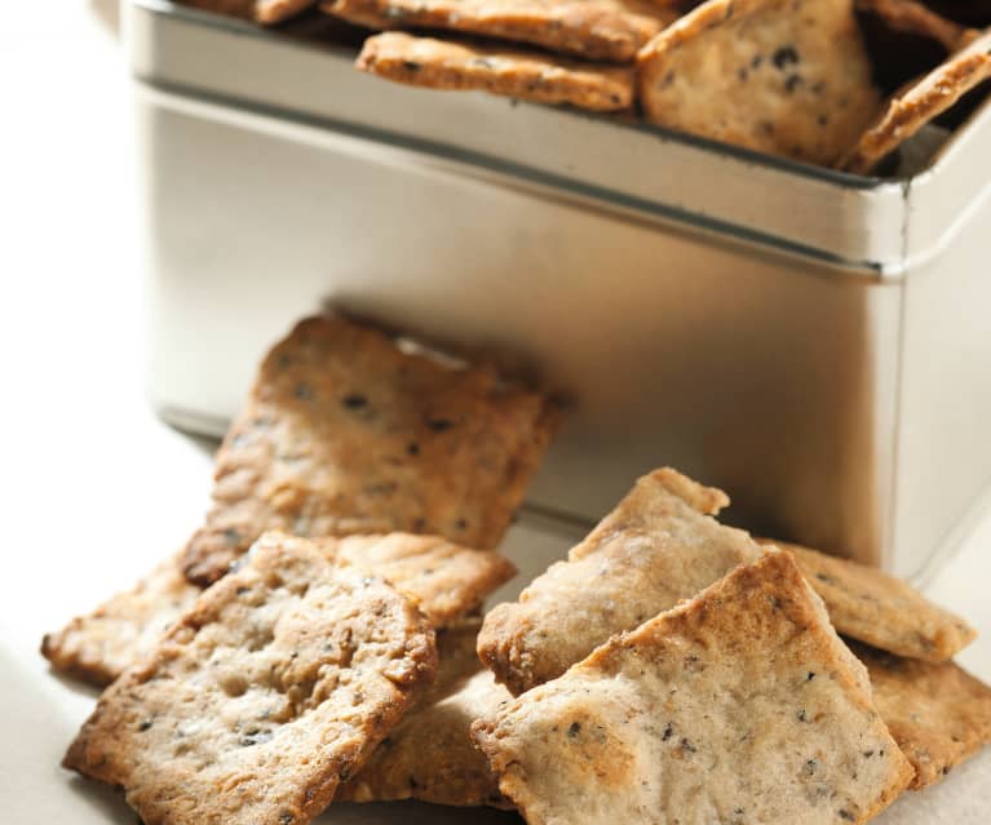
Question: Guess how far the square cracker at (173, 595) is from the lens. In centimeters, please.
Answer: roughly 37.5 cm

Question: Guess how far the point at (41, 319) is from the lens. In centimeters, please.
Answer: roughly 44.7 cm

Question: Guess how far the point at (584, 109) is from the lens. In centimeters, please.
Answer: roughly 37.0 cm

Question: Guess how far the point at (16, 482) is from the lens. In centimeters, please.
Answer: roughly 40.7 cm

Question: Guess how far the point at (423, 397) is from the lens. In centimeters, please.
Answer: roughly 39.6 cm

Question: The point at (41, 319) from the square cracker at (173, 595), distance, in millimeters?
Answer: roughly 87 mm

